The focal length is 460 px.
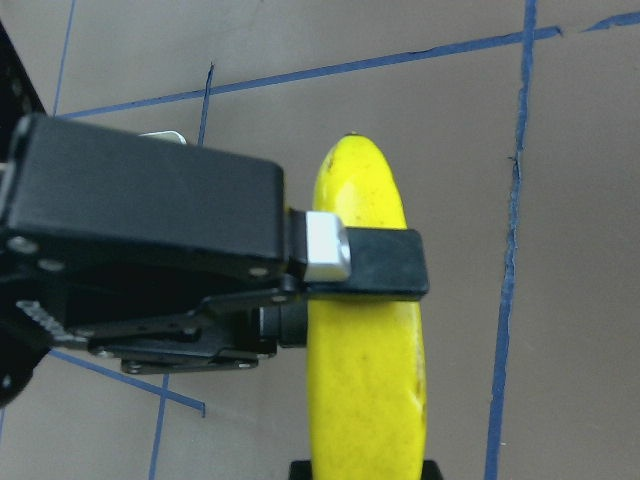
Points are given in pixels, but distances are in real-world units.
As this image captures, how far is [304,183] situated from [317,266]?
399 mm

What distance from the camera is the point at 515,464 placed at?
36.3 cm

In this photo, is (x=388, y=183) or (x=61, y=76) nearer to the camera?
(x=388, y=183)

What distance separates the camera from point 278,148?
1.770ft

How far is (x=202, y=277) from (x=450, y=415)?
34.0 centimetres

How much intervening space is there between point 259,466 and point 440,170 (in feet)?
1.180

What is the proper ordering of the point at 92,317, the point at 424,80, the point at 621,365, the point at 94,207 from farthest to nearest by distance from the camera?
the point at 424,80 → the point at 621,365 → the point at 92,317 → the point at 94,207

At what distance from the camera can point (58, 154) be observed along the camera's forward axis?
0.100 m

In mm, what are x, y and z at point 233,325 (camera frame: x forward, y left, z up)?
(173, 33, -33)

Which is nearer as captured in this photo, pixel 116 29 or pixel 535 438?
pixel 535 438

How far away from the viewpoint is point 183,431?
0.559m

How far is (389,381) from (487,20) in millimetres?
401

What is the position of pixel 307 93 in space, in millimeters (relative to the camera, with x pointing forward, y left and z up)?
(526, 16, 165)

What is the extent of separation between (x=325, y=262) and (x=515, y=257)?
31.0cm

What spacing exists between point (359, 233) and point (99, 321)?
0.275ft

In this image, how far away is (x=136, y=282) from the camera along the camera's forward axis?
0.402 ft

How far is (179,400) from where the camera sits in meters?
0.570

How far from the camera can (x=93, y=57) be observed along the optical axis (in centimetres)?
79.0

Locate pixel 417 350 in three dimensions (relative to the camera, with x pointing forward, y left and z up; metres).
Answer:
(0.136, -0.028, -0.033)

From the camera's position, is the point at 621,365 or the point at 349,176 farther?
the point at 621,365

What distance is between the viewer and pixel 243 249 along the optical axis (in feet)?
0.351

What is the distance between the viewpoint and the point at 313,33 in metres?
0.534

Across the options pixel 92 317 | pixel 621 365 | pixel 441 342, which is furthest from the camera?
pixel 441 342
